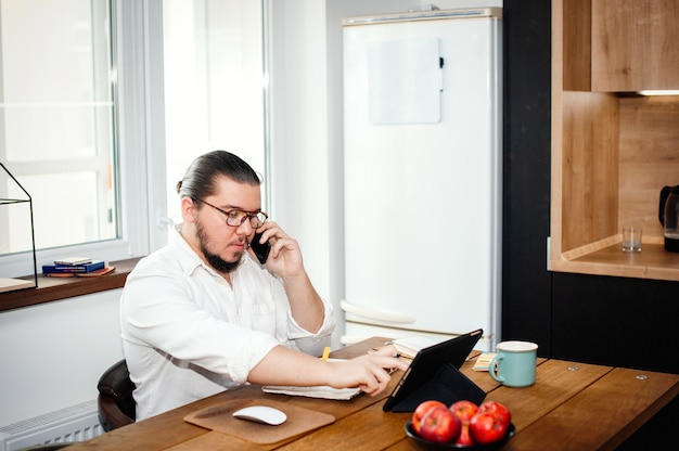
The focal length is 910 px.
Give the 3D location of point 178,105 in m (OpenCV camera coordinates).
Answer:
(-0.63, -0.47, 3.58)

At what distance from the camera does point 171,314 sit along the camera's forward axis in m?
2.19

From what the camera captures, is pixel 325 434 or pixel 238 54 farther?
pixel 238 54

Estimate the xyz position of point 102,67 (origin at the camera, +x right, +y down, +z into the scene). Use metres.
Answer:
(-0.85, -0.56, 3.26)

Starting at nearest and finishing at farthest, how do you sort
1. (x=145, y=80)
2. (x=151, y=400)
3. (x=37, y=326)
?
(x=151, y=400), (x=37, y=326), (x=145, y=80)

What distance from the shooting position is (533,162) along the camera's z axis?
11.7ft

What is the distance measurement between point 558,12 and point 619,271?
3.25 feet

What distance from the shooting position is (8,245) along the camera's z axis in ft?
9.66

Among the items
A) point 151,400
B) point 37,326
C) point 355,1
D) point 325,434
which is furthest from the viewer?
point 355,1

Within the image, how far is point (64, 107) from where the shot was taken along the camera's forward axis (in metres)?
3.15

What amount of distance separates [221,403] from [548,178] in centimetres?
191

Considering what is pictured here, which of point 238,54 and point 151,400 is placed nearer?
point 151,400

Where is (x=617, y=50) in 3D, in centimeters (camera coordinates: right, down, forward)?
(108, -68, 355)

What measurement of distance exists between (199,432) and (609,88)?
7.88ft

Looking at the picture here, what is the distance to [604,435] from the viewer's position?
1.82 m

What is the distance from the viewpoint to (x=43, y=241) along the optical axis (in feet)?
10.1

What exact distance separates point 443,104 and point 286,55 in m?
0.88

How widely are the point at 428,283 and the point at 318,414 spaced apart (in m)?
1.82

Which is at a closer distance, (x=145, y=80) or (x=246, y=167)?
(x=246, y=167)

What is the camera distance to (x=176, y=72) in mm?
3557

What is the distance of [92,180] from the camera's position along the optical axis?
3.26 metres

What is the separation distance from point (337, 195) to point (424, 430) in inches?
98.8

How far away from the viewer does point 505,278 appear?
12.1 ft
